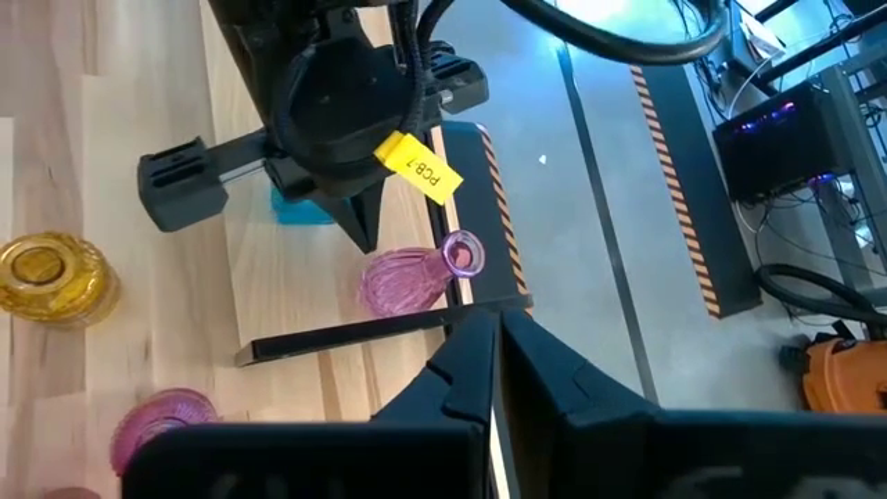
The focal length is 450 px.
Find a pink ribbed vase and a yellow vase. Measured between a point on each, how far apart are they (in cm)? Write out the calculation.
Pink ribbed vase: at (410, 272), depth ≈ 36.6 cm
Yellow vase: at (60, 284), depth ≈ 28.3 cm
Offset in the image plane ≈ 21.6 cm
Depth offset = 36.6 - 28.3 = 8.3 cm
Distance = √(offset in the image plane² + depth offset²) = √(21.6² + 8.3²) = 23.1 cm
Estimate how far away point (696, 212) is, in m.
2.271
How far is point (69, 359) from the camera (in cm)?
34.6
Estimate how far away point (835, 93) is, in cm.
204.3
